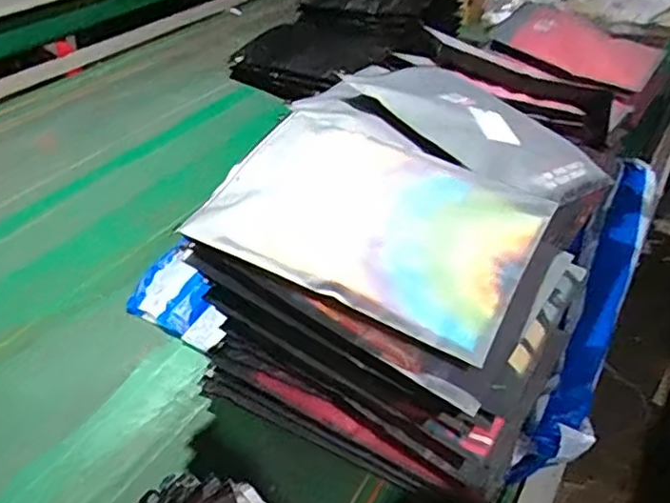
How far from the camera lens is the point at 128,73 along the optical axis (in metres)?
1.423

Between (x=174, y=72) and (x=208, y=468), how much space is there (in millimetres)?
988

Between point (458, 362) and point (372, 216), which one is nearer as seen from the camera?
point (458, 362)

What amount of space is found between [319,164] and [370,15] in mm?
921

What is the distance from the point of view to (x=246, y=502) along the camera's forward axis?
2.049 feet

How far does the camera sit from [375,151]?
0.722 m

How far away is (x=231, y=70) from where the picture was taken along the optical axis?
4.789 ft

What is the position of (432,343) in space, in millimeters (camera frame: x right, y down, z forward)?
(86, 81, 559)

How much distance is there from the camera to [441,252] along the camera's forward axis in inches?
24.15

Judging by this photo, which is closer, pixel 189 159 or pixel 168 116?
pixel 189 159

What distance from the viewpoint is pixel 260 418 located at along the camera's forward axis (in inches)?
28.85

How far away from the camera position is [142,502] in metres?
0.602

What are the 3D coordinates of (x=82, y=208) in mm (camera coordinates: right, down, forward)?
(-451, -77, 1102)

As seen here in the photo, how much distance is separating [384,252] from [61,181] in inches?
33.71

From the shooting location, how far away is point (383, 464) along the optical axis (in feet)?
2.255

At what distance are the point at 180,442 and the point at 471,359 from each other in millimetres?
367

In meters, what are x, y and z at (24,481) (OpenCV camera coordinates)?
(-0.336, 0.249, 0.668)

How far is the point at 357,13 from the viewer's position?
1.503 meters

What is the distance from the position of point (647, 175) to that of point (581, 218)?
0.223 metres

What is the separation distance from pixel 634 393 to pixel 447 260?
5.413 ft

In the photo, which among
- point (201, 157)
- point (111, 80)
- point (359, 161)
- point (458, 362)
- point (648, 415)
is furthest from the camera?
point (648, 415)

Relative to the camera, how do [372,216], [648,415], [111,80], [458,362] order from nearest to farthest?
1. [458,362]
2. [372,216]
3. [111,80]
4. [648,415]

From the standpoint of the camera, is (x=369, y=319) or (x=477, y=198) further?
(x=477, y=198)
